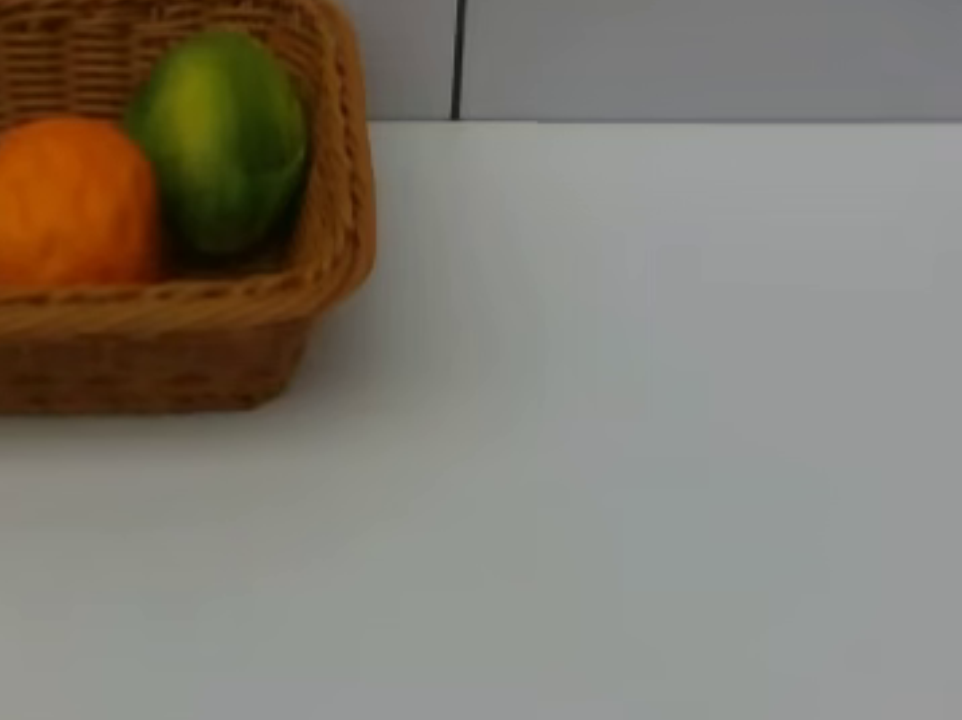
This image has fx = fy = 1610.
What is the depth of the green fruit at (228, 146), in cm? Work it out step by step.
True span ≈ 7.1 cm
Endpoints: (186, 41), (266, 241)
Apparent span = √((266 - 186)² + (241 - 41)²) = 215 px
Distance = focal length × true span / apparent span = 1610 × 7.1 / 215 = 53.2 cm
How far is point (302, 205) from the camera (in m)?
0.564
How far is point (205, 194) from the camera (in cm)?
54.2
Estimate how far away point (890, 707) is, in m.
0.459
